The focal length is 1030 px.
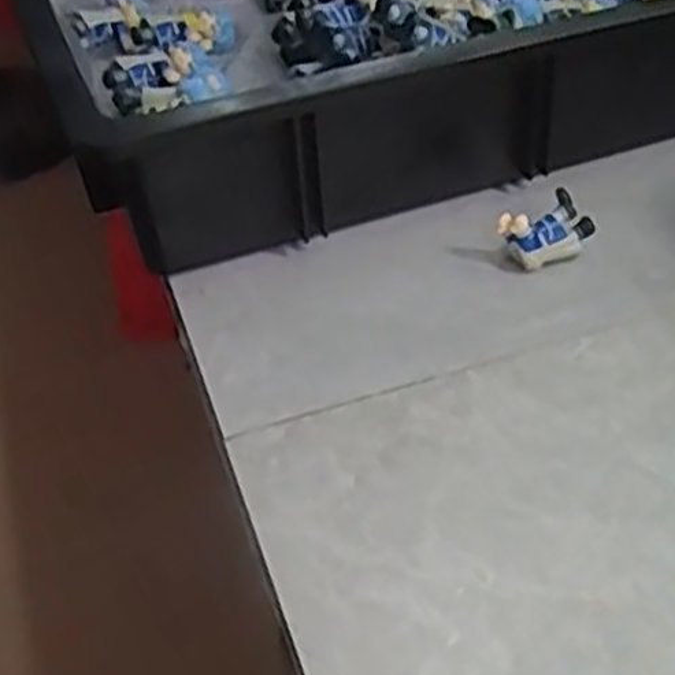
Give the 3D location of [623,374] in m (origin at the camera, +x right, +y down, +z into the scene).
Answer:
(0.126, 0.016, 0.443)

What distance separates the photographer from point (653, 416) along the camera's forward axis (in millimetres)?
423

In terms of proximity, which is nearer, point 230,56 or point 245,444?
point 245,444

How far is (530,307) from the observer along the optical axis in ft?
1.575

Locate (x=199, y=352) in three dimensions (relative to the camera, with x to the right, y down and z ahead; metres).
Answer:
(-0.062, 0.007, 0.470)

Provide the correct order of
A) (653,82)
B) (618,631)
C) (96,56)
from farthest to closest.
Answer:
(96,56)
(653,82)
(618,631)

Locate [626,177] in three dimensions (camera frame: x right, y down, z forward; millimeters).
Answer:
(160, -89, 558)

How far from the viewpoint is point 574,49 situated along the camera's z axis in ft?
1.625

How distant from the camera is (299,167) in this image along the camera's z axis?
484mm

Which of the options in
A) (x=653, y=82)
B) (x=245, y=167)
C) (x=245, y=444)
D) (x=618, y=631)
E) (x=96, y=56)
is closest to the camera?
(x=618, y=631)

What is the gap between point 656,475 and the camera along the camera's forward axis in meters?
0.397

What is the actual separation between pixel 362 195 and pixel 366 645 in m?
0.244

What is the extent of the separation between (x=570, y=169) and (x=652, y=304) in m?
0.114

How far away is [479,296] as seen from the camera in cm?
48.7

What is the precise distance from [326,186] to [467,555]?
20.5 cm

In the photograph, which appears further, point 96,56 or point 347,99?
point 96,56

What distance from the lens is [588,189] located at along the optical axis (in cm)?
54.4

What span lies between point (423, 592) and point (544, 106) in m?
0.270

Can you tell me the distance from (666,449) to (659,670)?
10.3 cm

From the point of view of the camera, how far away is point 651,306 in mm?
476

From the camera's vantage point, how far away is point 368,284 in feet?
1.644

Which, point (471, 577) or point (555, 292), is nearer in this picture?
point (471, 577)
